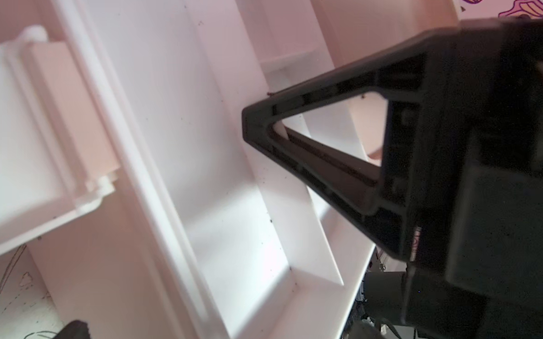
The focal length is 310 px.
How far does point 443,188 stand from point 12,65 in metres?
0.119

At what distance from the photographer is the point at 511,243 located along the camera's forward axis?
0.079 metres

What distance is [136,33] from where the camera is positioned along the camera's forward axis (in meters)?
0.109

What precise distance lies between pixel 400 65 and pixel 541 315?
0.068 m

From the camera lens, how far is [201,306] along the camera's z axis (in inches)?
3.29

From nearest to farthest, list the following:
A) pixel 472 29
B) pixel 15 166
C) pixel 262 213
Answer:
pixel 15 166 → pixel 472 29 → pixel 262 213

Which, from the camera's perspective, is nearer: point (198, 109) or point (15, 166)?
point (15, 166)

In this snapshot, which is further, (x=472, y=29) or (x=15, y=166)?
(x=472, y=29)

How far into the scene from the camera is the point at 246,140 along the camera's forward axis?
133 millimetres

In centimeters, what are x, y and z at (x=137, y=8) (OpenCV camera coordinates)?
(-5.1, -5.8, 11.0)

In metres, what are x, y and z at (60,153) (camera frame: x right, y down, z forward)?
(-0.053, -0.004, 0.071)

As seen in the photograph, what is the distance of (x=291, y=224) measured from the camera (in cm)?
15.8

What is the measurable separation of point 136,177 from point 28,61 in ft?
0.120

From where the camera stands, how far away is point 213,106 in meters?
0.134

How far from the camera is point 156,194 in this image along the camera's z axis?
0.079 metres

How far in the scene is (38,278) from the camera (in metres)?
0.151

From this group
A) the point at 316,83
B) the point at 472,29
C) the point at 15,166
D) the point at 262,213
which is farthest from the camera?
the point at 262,213

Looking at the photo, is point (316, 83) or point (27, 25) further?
point (316, 83)

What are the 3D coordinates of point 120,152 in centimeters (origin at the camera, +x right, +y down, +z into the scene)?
(-3.9, -0.4, 7.5)

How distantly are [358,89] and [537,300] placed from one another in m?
0.069

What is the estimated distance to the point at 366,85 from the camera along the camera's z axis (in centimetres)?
11.0

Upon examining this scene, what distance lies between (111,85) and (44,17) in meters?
0.025

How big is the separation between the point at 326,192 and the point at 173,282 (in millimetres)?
70
